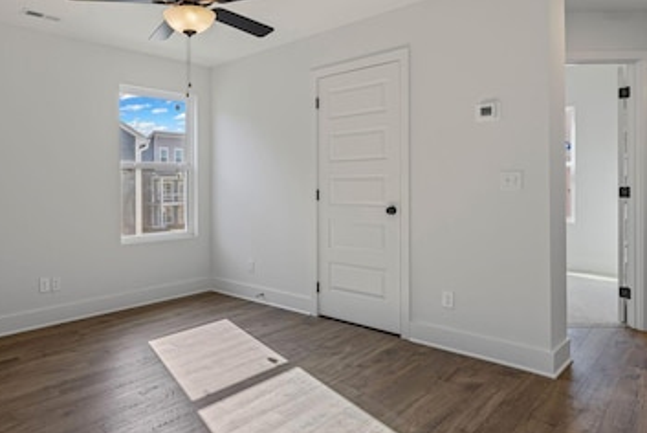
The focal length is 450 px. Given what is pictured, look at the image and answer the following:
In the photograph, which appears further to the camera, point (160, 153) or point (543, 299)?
point (160, 153)

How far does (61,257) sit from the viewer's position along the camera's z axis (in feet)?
12.7

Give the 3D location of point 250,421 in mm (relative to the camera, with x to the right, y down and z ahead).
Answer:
(-418, 1080, 2463)

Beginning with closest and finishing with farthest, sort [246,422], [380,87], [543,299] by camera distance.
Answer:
[246,422], [543,299], [380,87]

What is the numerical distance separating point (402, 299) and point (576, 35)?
2641 mm

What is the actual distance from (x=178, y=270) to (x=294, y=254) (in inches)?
54.2

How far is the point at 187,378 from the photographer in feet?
9.56

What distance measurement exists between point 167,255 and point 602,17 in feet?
14.9

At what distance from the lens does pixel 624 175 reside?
14.2 feet

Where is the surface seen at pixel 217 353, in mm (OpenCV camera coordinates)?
(-817, 1001, 3342)

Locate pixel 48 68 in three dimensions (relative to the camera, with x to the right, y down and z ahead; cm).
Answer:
(-250, -133, 365)

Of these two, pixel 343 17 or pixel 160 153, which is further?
pixel 160 153

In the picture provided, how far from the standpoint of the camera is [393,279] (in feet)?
12.8

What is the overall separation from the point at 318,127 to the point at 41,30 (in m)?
2.65

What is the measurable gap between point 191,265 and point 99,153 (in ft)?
5.37

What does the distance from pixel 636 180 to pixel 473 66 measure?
187 cm

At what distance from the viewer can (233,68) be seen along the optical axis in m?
4.87

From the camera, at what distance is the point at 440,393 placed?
9.61 ft

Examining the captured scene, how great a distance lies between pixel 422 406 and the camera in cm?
275

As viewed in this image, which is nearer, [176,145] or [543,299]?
[543,299]

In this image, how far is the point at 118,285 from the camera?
4.32m

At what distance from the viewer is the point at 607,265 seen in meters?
6.66

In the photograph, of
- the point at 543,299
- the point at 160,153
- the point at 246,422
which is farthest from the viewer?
the point at 160,153
